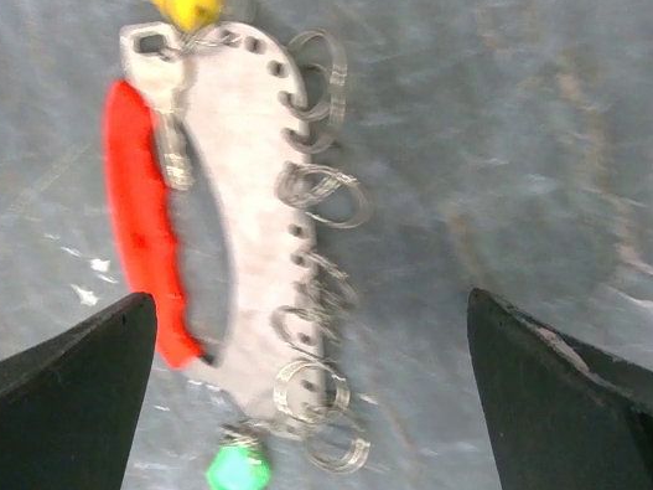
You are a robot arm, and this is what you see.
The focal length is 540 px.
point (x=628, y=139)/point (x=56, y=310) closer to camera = point (x=628, y=139)
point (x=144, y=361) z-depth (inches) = 5
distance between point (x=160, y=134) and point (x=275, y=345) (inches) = 3
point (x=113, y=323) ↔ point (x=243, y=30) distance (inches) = 3
